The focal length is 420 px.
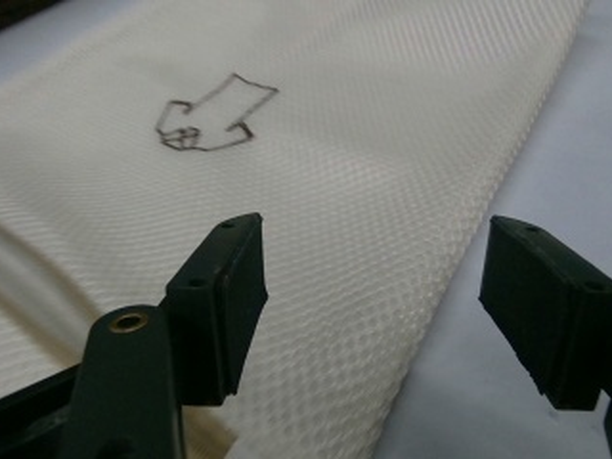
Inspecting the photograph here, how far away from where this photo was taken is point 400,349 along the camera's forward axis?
12.7cm

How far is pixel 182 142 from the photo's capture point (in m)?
0.217

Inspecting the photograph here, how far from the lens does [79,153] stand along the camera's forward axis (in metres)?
0.222

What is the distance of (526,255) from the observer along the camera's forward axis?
0.270 feet

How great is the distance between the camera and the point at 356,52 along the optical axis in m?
0.248

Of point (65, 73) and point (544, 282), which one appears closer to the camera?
point (544, 282)

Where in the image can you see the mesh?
[364,123]

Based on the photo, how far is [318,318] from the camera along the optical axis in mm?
132

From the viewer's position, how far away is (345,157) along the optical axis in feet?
0.629

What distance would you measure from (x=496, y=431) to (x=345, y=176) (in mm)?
113

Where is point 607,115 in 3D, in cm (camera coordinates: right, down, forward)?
(14.6, -5.5, 18.9)

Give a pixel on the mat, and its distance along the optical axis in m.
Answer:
[459,108], 0.204 m

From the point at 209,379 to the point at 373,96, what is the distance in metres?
0.184

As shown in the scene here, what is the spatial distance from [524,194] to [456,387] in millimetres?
89

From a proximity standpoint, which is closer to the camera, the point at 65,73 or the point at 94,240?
the point at 94,240

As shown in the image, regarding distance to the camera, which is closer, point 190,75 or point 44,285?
point 44,285

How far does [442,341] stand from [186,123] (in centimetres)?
17.1

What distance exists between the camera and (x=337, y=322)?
5.11 inches

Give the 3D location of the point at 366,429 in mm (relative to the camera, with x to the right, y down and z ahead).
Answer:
(15, 49, 100)
